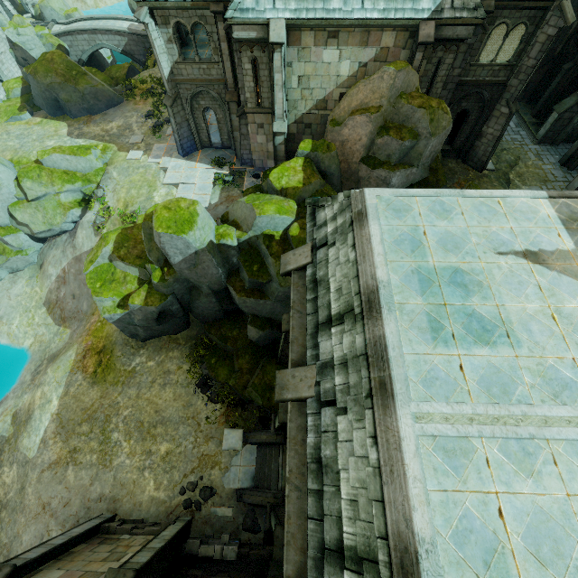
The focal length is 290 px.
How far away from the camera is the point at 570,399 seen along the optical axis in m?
4.70

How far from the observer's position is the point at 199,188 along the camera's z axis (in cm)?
1994

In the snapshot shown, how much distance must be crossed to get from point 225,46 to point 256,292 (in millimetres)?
14027

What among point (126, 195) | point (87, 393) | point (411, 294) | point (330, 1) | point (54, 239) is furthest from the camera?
point (54, 239)

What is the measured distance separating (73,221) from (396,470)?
2639 cm

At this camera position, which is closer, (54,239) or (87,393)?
(87,393)

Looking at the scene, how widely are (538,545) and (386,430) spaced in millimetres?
2215

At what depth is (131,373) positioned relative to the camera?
1722 centimetres

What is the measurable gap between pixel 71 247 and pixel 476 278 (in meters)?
25.1

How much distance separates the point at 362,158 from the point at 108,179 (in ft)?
58.8

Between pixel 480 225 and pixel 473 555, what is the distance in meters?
6.00

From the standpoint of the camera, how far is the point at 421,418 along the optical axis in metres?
4.57

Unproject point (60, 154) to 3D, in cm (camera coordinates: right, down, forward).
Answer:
(-1612, -944, 2034)

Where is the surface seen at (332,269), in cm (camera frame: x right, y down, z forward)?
(108, -48, 713)

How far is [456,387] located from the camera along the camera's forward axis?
15.8ft

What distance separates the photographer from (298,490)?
18.4 feet

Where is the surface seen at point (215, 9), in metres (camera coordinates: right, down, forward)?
(-3.71, -14.08, 14.55)

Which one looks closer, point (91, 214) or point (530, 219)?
point (530, 219)

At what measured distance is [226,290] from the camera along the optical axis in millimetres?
15875

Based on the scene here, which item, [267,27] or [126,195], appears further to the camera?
[126,195]

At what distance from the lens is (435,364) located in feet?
16.4

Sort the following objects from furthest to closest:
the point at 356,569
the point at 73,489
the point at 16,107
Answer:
the point at 16,107 > the point at 73,489 > the point at 356,569

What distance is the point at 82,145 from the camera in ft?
71.4
